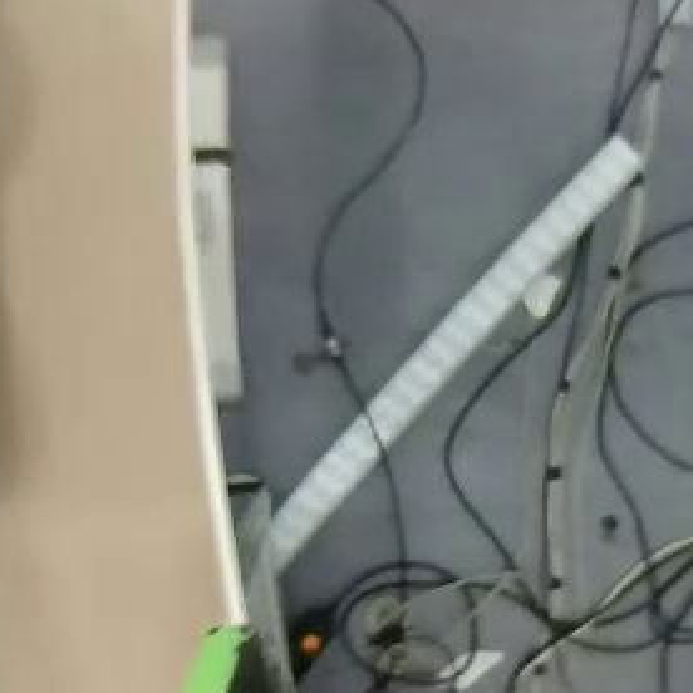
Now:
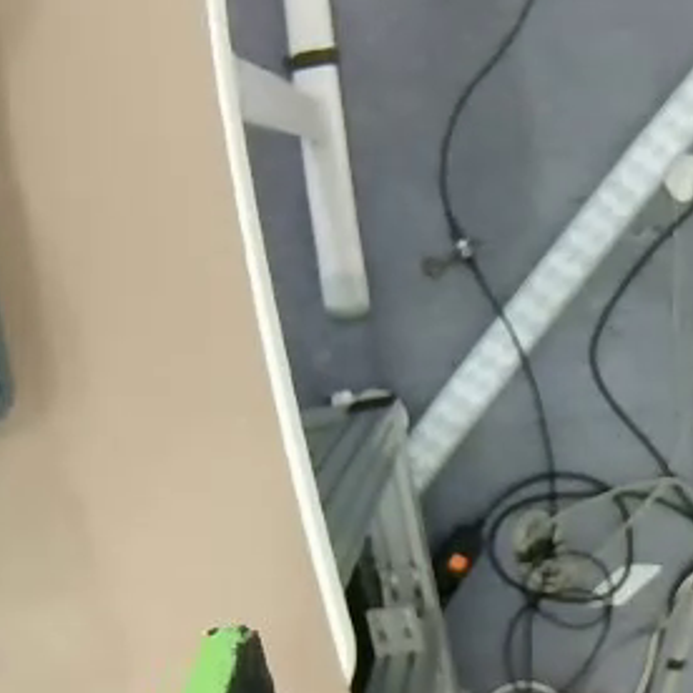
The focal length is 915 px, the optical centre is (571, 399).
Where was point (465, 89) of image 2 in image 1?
[346, 198]
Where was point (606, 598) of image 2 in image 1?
[450, 682]
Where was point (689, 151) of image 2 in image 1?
[547, 272]
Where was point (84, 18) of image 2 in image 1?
[74, 157]
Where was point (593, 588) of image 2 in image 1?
[438, 672]
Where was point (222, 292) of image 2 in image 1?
[176, 402]
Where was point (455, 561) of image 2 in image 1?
[309, 641]
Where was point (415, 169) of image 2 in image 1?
[293, 269]
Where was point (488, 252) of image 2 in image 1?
[356, 352]
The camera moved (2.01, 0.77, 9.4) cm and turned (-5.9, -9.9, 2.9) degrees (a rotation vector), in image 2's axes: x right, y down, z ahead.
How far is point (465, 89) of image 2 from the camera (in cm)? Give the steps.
In image 1: (346, 198)
Lens distortion: too large to triangulate
Depth by eye ~ 117.0 cm
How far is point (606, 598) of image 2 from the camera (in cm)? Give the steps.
In image 1: (450, 682)
Lens distortion: too large to triangulate
Depth by eye ~ 132.4 cm
